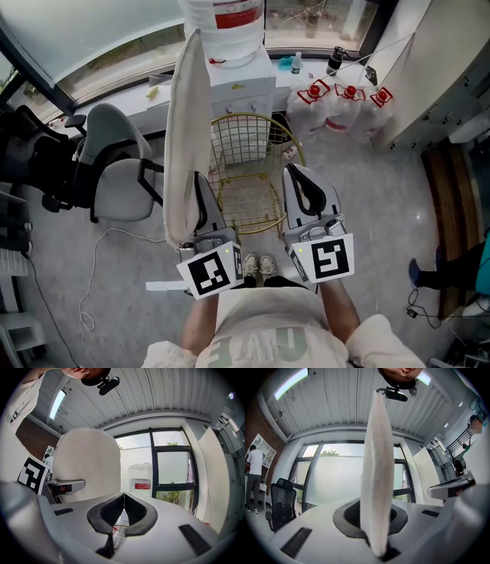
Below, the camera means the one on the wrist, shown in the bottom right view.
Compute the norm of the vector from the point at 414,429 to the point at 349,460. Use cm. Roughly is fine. About 238 cm.
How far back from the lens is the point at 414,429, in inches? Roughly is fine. About 57 in.
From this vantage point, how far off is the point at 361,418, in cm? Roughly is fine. Depth: 133 cm.
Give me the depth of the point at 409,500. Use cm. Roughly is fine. I'd say 110 cm.
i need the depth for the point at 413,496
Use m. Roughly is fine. Roughly 1.03 m.
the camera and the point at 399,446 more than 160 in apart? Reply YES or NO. NO
